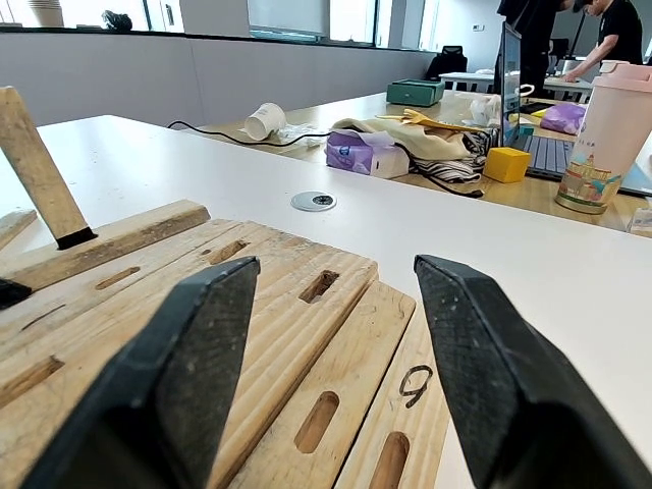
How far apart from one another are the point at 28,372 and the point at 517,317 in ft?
0.649

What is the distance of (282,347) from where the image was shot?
0.522ft

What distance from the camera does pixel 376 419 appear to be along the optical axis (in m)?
0.134

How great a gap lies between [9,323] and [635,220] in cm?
63.7

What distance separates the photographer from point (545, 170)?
1.864 ft

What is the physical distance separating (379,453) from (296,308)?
0.088 metres

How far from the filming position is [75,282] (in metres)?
0.201

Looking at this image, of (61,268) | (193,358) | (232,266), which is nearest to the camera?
(193,358)

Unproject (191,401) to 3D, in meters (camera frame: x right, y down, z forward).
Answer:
(-0.028, 0.029, 0.062)

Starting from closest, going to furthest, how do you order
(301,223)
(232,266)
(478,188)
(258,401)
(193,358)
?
1. (193,358)
2. (232,266)
3. (258,401)
4. (301,223)
5. (478,188)

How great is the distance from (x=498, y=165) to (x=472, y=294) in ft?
1.829

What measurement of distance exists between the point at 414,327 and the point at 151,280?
16.9 centimetres

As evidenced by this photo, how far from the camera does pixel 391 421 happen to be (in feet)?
0.438

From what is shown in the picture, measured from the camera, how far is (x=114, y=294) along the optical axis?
18.9 cm

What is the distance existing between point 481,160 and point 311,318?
0.526 m

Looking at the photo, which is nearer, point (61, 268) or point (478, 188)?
point (61, 268)

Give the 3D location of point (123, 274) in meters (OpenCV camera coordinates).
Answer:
(-0.139, 0.010, 0.209)

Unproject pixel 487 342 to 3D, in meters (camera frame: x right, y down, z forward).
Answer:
(0.030, 0.016, 0.059)

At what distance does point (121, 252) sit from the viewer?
0.762 feet

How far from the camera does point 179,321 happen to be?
6.2 centimetres

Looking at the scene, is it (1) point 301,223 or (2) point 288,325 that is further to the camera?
(1) point 301,223

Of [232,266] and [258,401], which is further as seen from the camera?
[258,401]

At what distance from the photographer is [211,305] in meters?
0.070
